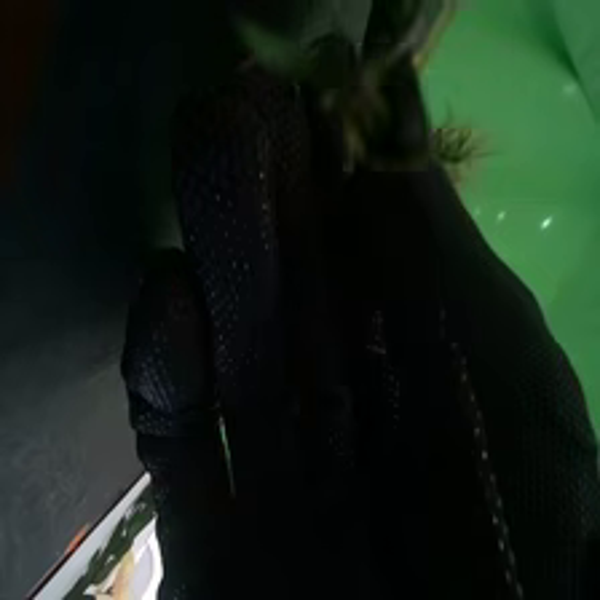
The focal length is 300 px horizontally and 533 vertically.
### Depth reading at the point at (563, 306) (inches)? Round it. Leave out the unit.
38

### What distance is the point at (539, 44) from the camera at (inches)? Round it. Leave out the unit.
35

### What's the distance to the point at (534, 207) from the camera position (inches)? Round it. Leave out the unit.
38

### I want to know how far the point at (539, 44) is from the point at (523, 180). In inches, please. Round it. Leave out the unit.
9

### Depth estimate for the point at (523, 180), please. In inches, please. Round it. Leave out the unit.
37

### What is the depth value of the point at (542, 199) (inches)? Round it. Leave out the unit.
38

